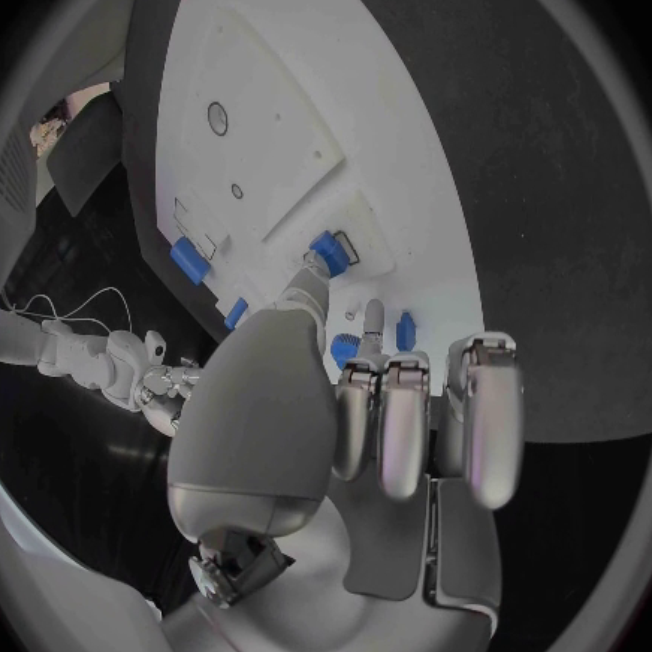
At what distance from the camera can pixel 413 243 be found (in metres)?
0.119

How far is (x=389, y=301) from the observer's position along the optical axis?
161 millimetres

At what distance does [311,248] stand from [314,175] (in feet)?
0.134

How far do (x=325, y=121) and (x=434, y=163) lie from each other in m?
0.062

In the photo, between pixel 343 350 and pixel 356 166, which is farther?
pixel 343 350

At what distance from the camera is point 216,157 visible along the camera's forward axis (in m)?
0.127

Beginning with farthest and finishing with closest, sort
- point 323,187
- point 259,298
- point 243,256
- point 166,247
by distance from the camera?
point 166,247, point 259,298, point 243,256, point 323,187

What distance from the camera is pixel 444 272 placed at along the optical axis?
0.393 ft

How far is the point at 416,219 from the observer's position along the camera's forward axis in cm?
10.7

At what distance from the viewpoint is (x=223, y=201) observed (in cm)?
16.4

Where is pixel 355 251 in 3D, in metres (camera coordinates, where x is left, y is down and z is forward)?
(-0.020, -0.041, 0.135)

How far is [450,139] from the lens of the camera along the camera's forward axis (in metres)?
0.072

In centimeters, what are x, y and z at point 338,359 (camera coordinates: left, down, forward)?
(-1.5, 3.1, 23.3)

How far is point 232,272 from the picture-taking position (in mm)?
253

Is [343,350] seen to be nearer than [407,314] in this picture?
No

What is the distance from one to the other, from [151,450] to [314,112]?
132.5 cm

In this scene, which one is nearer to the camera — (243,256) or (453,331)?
(453,331)

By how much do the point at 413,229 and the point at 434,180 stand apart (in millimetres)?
29

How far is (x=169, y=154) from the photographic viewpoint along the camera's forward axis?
145 mm

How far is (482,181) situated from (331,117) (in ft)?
0.278

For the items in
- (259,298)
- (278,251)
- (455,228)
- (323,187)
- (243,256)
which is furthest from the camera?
(259,298)

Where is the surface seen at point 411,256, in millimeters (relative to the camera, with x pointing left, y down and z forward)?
(-57, -37, 125)
